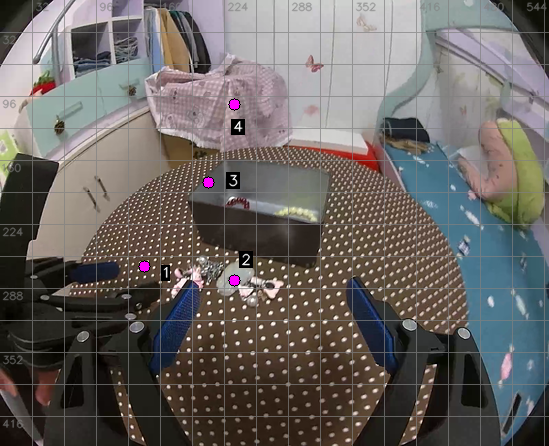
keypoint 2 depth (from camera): 215 millimetres
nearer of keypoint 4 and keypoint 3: keypoint 3
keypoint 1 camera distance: 236 millimetres
